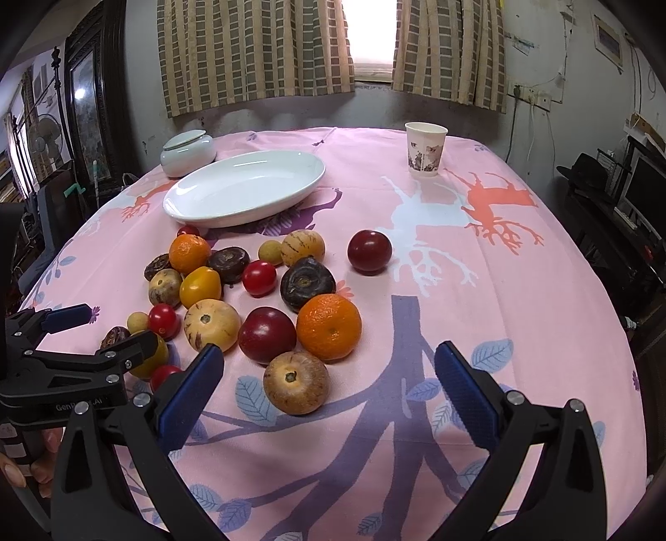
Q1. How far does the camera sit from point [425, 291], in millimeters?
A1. Around 216 mm.

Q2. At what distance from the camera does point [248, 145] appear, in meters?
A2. The depth is 0.541 m.

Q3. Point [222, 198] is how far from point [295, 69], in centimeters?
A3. Close to 72.6 cm.

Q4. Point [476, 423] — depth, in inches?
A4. Depth: 2.6 in.

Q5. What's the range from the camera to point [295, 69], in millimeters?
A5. Somewhere near 718 mm.

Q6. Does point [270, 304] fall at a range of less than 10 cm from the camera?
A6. Nope

